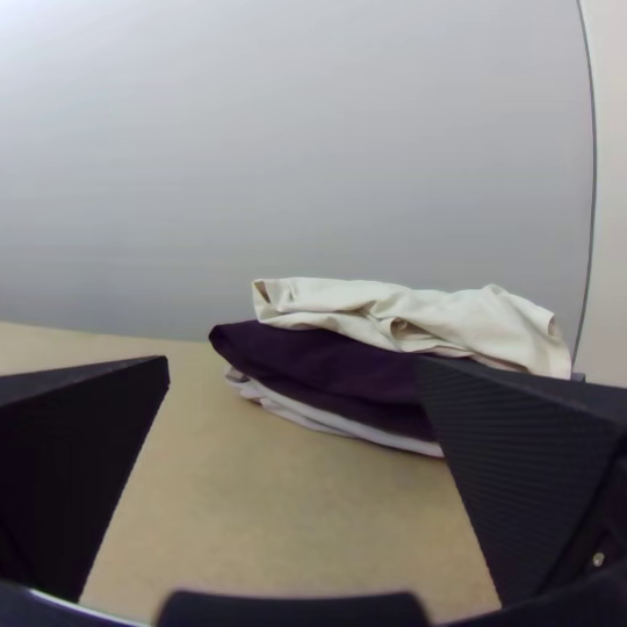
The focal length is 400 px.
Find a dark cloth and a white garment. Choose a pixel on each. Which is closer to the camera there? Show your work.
Dark cloth: pixel (328, 370), depth ~ 34.4 cm
White garment: pixel (487, 325), depth ~ 30.0 cm
Depths: 30.0 < 34.4
Closer: white garment
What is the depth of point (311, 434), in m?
0.35
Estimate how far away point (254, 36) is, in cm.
61.3
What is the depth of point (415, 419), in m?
0.28
